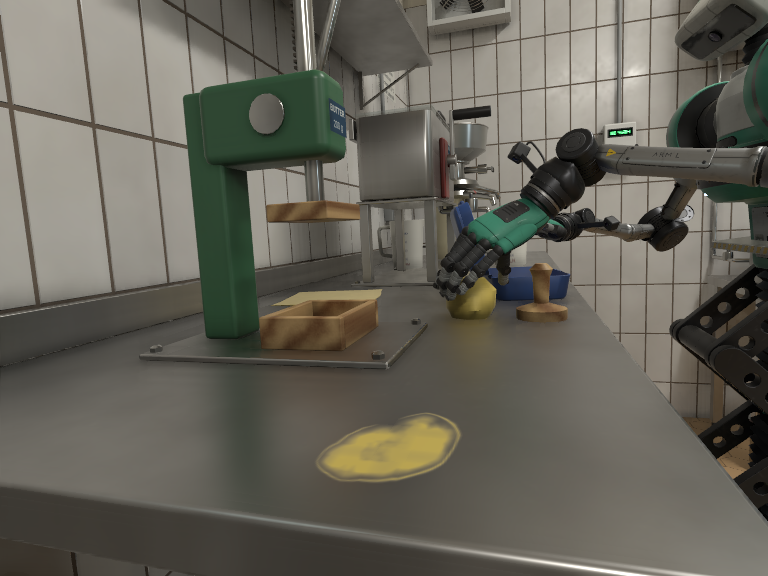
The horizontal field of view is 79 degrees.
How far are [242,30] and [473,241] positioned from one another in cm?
79.4

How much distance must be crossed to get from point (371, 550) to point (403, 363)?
0.270 meters

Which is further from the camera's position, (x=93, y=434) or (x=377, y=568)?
(x=93, y=434)

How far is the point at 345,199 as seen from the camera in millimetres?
1643

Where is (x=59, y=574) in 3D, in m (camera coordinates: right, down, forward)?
(-0.431, 0.381, 0.623)

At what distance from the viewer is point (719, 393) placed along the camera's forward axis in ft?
7.124

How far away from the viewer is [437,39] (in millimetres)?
2449

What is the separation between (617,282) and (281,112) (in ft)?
7.376

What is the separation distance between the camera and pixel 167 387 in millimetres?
435

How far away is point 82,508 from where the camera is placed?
25.8 cm

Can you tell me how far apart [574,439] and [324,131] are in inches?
15.43

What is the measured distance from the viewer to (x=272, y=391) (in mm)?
409

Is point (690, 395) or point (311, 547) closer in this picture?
point (311, 547)

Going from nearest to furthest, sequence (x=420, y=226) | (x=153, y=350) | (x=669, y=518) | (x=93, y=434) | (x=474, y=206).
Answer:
(x=669, y=518) < (x=93, y=434) < (x=153, y=350) < (x=474, y=206) < (x=420, y=226)

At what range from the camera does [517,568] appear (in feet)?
0.627

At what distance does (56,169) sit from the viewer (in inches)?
24.69

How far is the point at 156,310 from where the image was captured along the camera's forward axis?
0.770 metres

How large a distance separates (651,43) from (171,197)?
2326 mm

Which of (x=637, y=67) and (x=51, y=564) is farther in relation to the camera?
(x=637, y=67)

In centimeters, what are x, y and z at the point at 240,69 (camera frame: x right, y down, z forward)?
(-31.9, -48.5, 104.1)

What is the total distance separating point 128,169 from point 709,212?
2.429 m

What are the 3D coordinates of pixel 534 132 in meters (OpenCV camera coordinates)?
(0.762, -0.787, 2.373)

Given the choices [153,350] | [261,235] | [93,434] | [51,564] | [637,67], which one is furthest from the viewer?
[637,67]
